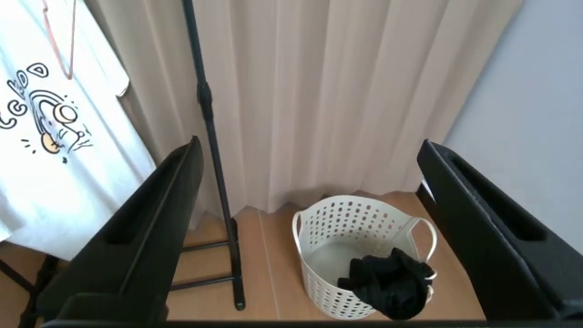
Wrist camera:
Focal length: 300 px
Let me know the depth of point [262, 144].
44.9 inches.
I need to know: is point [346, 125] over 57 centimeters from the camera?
yes
